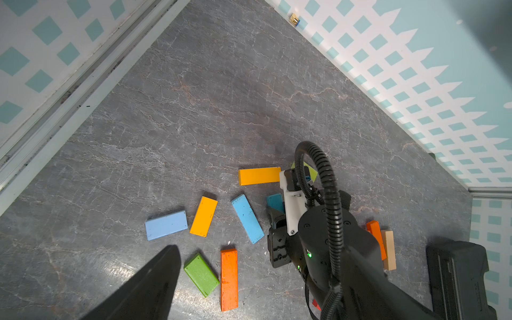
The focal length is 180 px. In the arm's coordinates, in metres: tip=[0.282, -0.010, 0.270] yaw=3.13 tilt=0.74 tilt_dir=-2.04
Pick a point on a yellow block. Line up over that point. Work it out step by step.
Yellow block: pixel (207, 207)
Going straight down, the gripper lands at: (207, 210)
Error right in the image ≈ 0.000 m
Error up in the image ≈ 0.006 m
Image right, in the arm's axes = (cos(yaw), sin(yaw)) = (cos(3.13), sin(3.13)) = (-1.000, 0.012)
Image up, in the arm's axes = (-sin(yaw), cos(yaw)) = (-0.012, -1.000)
Move = error right × image right + error up × image up = 0.000 × (-1.000, 0.012) + 0.006 × (-0.012, -1.000) = (0.000, -0.006) m
Target = tip + move = (0.282, -0.010) + (0.000, -0.006) = (0.282, -0.016) m
Distance to move = √(0.000² + (-0.006)²) = 0.006 m
Lined up to begin with (within 0.02 m)? 0.006 < 0.02, so yes
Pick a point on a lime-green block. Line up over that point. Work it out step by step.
Lime-green block: pixel (196, 268)
Going straight down, the gripper lands at: (207, 210)
Error right in the image ≈ -0.013 m
Error up in the image ≈ -0.087 m
Image right, in the arm's axes = (cos(yaw), sin(yaw)) = (cos(3.13), sin(3.13)) = (-1.000, 0.012)
Image up, in the arm's axes = (-sin(yaw), cos(yaw)) = (-0.012, -1.000)
Move = error right × image right + error up × image up = -0.013 × (-1.000, 0.012) + (-0.087) × (-0.012, -1.000) = (0.014, 0.087) m
Target = tip + move = (0.282, -0.010) + (0.014, 0.087) = (0.296, 0.077) m
Distance to move = √(0.014² + 0.087²) = 0.088 m
Lined up to begin with (within 0.02 m)? 0.088 ≥ 0.02, so no
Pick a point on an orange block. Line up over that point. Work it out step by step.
Orange block: pixel (228, 255)
Going straight down, the gripper lands at: (207, 210)
Error right in the image ≈ 0.041 m
Error up in the image ≈ -0.074 m
Image right, in the arm's axes = (cos(yaw), sin(yaw)) = (cos(3.13), sin(3.13)) = (-1.000, 0.012)
Image up, in the arm's axes = (-sin(yaw), cos(yaw)) = (-0.012, -1.000)
Move = error right × image right + error up × image up = 0.041 × (-1.000, 0.012) + (-0.074) × (-0.012, -1.000) = (-0.040, 0.074) m
Target = tip + move = (0.282, -0.010) + (-0.040, 0.074) = (0.242, 0.064) m
Distance to move = √((-0.040)² + 0.074²) = 0.084 m
Lined up to begin with (within 0.02 m)? 0.084 ≥ 0.02, so no
